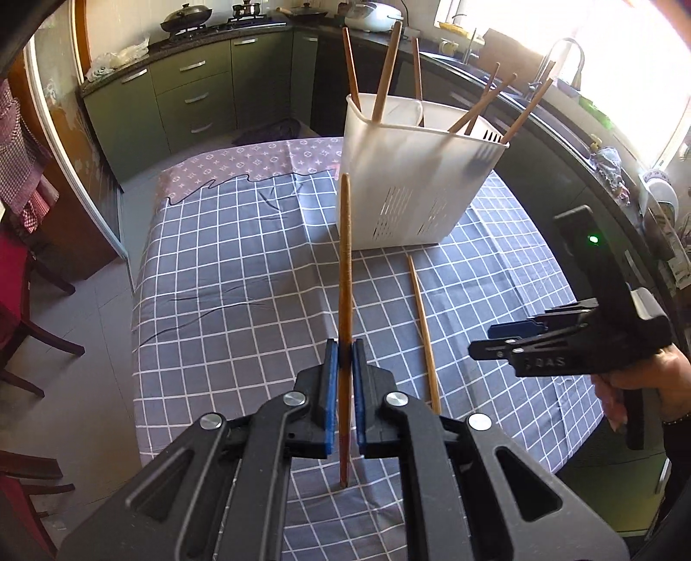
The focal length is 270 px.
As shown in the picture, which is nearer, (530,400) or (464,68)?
(530,400)

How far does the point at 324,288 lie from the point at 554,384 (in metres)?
0.313

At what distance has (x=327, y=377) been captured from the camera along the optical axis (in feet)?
0.299

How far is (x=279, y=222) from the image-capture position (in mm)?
302

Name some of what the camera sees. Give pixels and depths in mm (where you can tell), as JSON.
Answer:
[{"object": "white utensil holder", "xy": [406, 190], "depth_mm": 219}, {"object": "brown chopstick", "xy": [344, 276]}, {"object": "sink", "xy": [520, 99], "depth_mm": 686}, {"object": "grey checked tablecloth", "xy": [225, 302], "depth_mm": 246}]

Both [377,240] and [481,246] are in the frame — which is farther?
[481,246]

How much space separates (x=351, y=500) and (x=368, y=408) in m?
0.172

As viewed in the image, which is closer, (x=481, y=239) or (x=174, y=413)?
(x=174, y=413)

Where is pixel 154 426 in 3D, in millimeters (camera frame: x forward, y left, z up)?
(173, 175, -134)

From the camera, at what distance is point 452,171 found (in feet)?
0.665

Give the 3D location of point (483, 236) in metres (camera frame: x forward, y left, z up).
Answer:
(0.336, -0.200, 0.066)

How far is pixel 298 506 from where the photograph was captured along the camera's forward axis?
0.531ft

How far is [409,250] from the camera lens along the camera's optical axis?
0.305m

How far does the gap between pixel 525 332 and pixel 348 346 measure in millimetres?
187

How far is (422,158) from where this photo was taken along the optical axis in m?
0.186

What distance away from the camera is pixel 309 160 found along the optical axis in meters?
0.367

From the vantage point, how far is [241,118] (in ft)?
4.644

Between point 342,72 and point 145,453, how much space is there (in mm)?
1504
